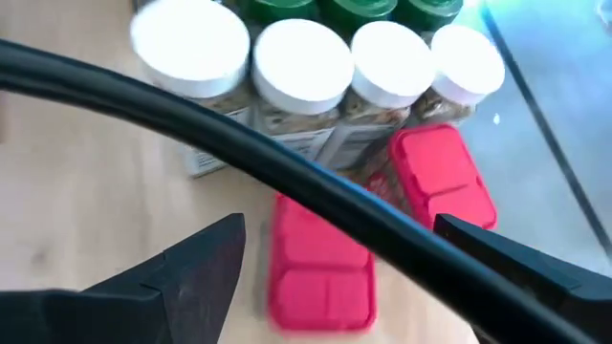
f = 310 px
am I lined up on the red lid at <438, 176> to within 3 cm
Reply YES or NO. NO
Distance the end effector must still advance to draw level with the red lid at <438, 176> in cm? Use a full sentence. Along where the gripper points, the separation between its tips and the red lid at <438, 176> is 5.7 cm.
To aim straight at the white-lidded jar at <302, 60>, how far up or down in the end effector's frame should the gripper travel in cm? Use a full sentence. The TCP, moving up or down in the tool frame to center on the white-lidded jar at <302, 60>, needs to go 5.4 cm up.
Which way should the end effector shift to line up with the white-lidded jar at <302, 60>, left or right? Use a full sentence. To center on the white-lidded jar at <302, 60>, the arm must translate left.
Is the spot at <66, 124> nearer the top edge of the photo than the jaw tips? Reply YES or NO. YES.
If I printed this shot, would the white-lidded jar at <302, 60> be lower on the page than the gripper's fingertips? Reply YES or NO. NO.
